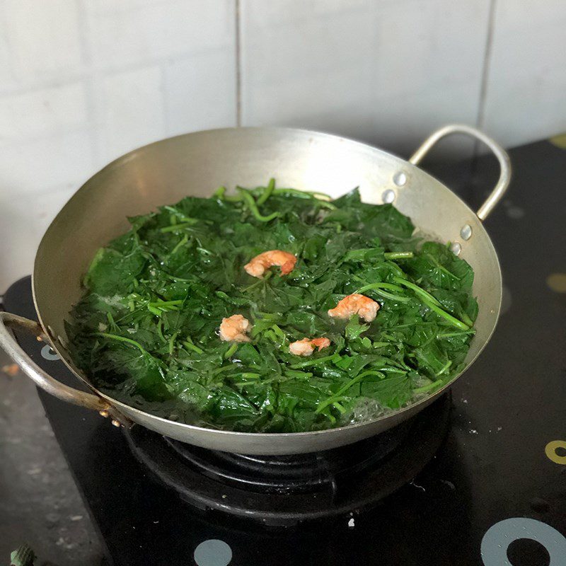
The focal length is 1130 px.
[INFO] lens-to-green stem at (344, 390) distance (mm): 690
[INFO] the wok handle at (489, 144) distance to camera (mm): 788
[INFO] point-to-point distance the wok handle at (489, 144)–the spot at pixel (122, 47) (mm): 280
[INFO] distance camera to the pink shrimp at (270, 261) (mm): 778
[INFO] estimated depth of the spot at pixel (24, 182) (mm): 865
[INFO] the spot at pixel (431, 468) z-depth (mm): 718
[INFO] depth to the spot at pixel (54, 12) (mm): 803
[INFO] distance from the green stem at (344, 390) to the pink shrimp at (270, 261) (mm): 128
